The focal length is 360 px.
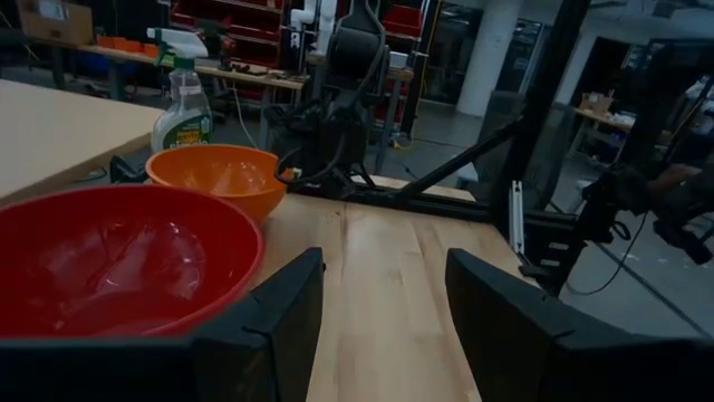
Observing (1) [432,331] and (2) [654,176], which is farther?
(2) [654,176]

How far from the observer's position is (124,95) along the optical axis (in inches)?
110.23

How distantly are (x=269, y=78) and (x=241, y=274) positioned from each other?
2.37 m

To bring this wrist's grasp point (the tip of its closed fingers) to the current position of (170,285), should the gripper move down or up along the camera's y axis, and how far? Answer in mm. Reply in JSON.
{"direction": "down", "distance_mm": 74}

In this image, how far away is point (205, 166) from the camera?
0.62 m

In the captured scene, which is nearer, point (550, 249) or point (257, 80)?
point (550, 249)

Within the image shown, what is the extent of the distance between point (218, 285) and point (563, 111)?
1.78 metres

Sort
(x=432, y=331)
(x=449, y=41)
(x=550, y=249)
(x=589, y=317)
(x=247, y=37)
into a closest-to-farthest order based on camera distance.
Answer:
(x=589, y=317) → (x=432, y=331) → (x=550, y=249) → (x=247, y=37) → (x=449, y=41)

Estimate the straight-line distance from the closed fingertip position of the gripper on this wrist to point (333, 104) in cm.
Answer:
37.8

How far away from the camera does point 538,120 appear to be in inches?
26.38

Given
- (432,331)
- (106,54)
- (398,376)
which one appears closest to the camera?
(398,376)

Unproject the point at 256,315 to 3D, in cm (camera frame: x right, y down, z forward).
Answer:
(-1.9, 2.0, 6.5)

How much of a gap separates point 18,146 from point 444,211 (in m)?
0.81

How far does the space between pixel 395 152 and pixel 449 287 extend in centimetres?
341.1

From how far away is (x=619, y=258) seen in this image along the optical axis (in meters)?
2.30

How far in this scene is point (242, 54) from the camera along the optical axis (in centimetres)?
334.0

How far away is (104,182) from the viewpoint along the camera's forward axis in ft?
2.24

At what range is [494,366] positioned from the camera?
0.256ft

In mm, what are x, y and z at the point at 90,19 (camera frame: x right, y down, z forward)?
(-1792, -1232, 2381)

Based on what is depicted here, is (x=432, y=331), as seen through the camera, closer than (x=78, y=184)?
Yes

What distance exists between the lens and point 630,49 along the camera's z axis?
403.9cm

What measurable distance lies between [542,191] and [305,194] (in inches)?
59.22

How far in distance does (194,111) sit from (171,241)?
0.28 m

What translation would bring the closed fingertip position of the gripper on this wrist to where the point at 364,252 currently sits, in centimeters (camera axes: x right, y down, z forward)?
(-0.3, 6.1, 48.7)

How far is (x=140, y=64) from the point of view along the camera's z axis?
2695 millimetres

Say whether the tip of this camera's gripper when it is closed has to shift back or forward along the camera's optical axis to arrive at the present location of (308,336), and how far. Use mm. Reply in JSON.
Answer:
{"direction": "back", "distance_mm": 25}

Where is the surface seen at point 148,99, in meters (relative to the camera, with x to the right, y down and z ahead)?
(-1.719, -0.851, 2.920)
